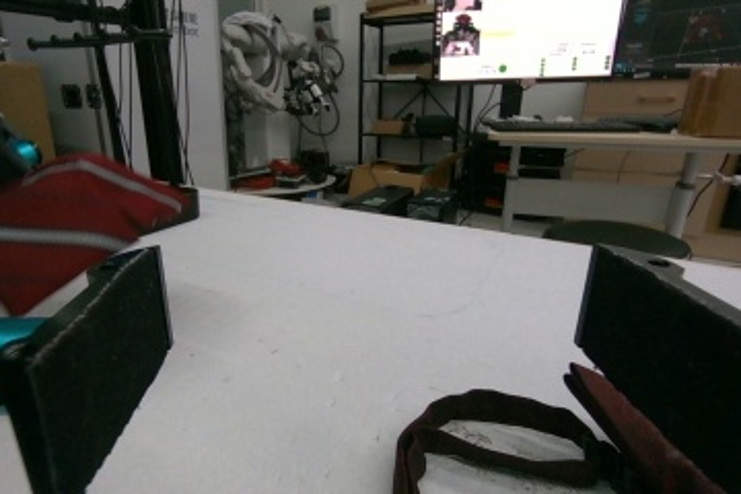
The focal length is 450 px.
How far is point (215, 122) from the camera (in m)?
2.501
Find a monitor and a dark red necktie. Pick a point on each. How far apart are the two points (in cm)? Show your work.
Monitor: at (505, 40), depth ≈ 156.0 cm
Dark red necktie: at (60, 219), depth ≈ 19.7 cm
Difference in the image plane ≈ 103.1 cm
Depth difference = 156.0 - 19.7 = 136.3 cm
Total distance = √(difference in the image plane² + depth difference²) = √(103.1² + 136.3²) = 170.9 cm
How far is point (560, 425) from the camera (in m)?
0.175
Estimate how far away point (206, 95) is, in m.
2.423
